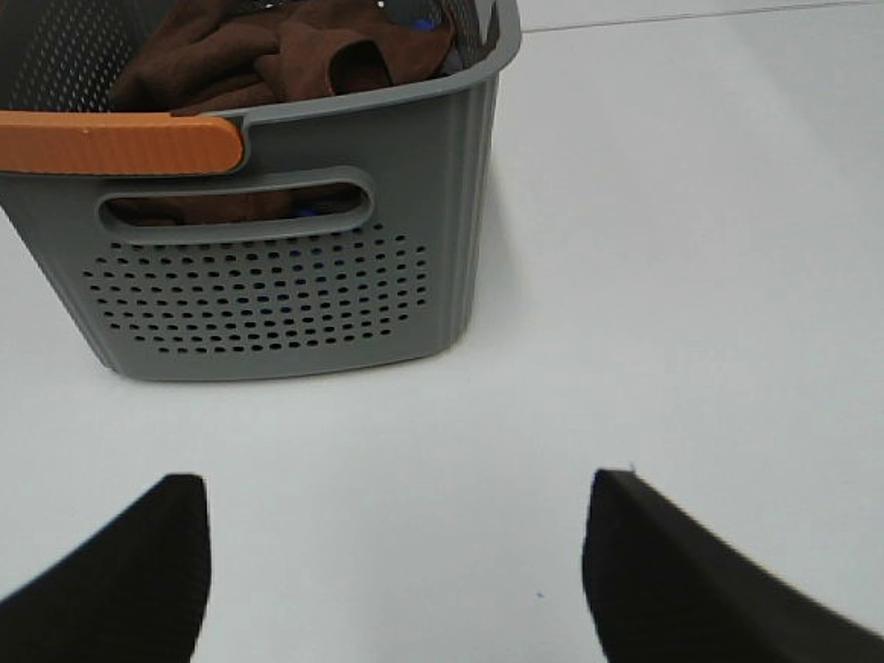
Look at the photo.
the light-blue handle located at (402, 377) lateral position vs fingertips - Not in this picture
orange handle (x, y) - (78, 143)
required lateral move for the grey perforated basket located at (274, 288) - Left
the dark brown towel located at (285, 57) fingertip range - 13.4 in
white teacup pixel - Not in the image
